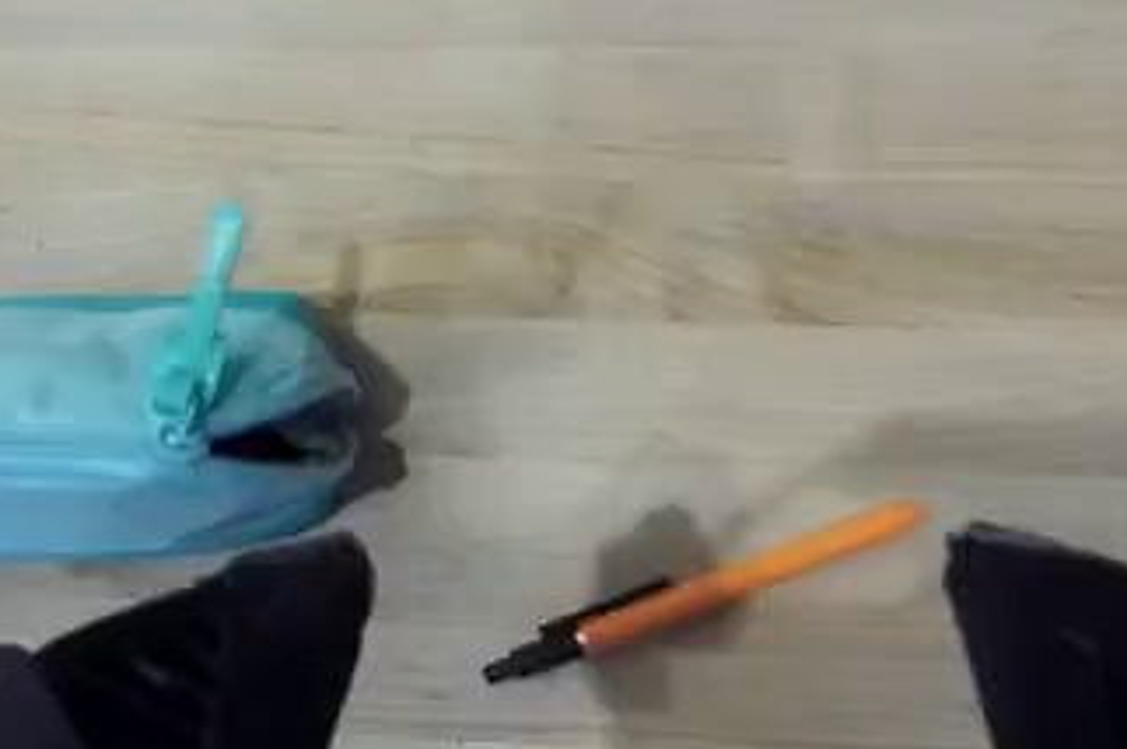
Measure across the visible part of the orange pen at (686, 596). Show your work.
Actual span ≈ 14.5 cm
Edges: (484, 673), (919, 508)
Span in the image = √((919 - 484)² + (673 - 508)²) = 465 px
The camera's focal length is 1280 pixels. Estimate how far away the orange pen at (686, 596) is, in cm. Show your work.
Distance = focal length · actual span / span in the image = 1280 · 14.5 / 465 = 39.9 cm
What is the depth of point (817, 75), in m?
0.412
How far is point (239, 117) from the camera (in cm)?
43.1
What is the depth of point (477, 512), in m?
0.414
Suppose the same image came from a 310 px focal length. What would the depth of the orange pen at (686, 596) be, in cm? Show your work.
Distance = focal length · actual span / span in the image = 310 · 14.5 / 465 = 9.7 cm
